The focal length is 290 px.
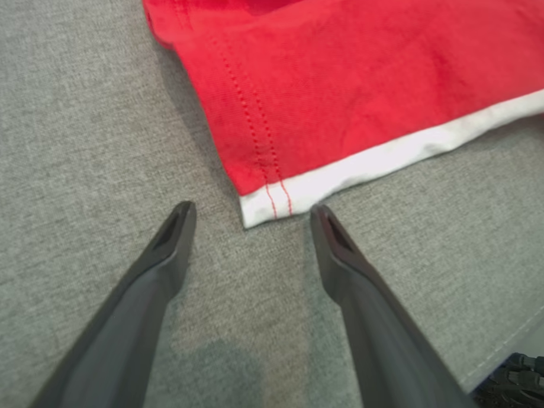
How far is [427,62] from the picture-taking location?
13.8 cm

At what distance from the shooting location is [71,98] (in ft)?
0.33

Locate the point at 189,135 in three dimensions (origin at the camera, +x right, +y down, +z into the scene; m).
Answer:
(-0.032, -0.027, 0.109)

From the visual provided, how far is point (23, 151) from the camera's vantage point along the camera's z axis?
89 mm

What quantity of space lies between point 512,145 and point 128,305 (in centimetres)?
19.5

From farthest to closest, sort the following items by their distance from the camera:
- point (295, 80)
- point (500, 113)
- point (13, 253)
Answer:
point (500, 113)
point (295, 80)
point (13, 253)

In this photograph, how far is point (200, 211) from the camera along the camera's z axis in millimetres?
101

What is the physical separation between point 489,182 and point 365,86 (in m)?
0.08

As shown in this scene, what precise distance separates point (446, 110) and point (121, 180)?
14.5 centimetres

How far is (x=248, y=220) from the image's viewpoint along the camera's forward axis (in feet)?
0.34

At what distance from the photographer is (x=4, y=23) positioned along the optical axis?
0.343 ft

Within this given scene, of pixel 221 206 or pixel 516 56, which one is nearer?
pixel 221 206

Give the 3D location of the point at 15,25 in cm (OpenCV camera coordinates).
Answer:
(-11.0, -7.7, 10.5)

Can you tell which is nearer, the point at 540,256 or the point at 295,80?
the point at 295,80

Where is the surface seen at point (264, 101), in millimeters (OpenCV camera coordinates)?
(-3, -37, 104)

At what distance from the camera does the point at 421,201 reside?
0.429ft

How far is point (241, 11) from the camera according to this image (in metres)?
0.12

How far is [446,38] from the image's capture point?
14.1cm

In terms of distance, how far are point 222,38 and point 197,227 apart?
0.237 feet

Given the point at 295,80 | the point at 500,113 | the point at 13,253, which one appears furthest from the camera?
the point at 500,113

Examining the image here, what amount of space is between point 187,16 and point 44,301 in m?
0.12

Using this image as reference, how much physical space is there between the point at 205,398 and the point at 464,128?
15.5 cm

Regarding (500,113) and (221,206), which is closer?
(221,206)
